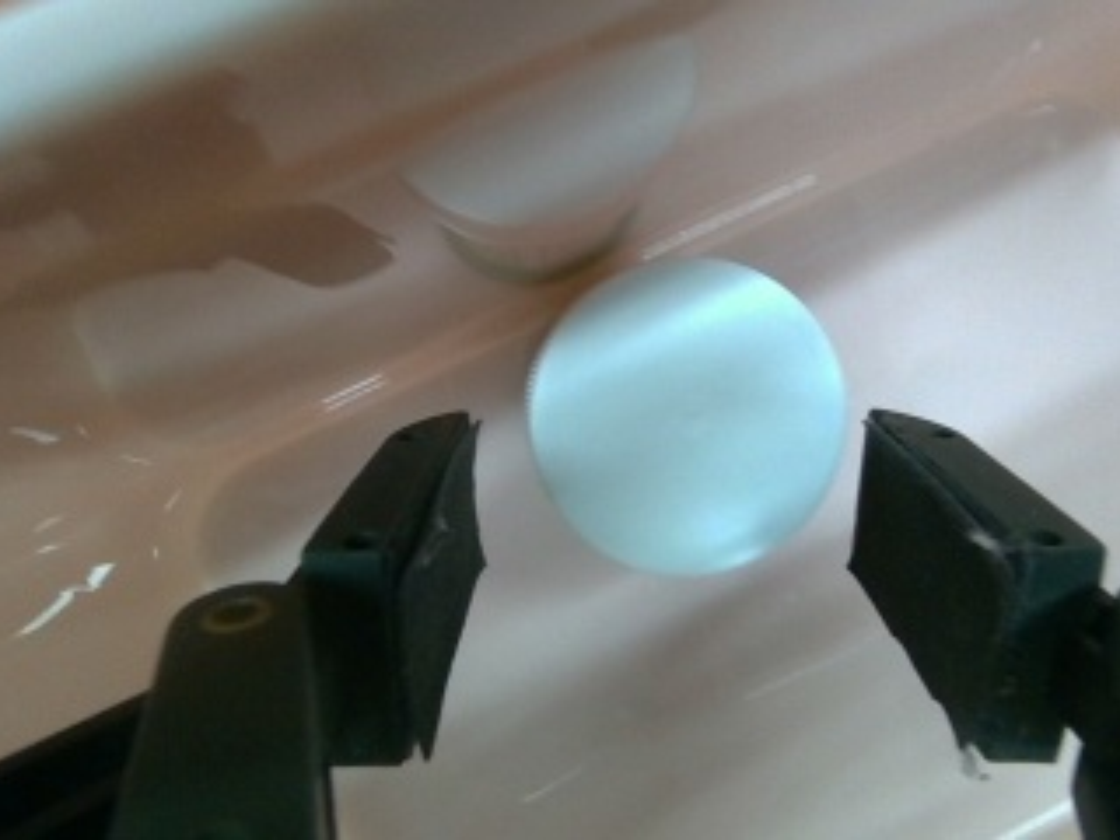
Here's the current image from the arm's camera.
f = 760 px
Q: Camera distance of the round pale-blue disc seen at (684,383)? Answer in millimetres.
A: Looks like 94mm.
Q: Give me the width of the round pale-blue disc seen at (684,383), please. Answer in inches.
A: Looks like 1.6in.
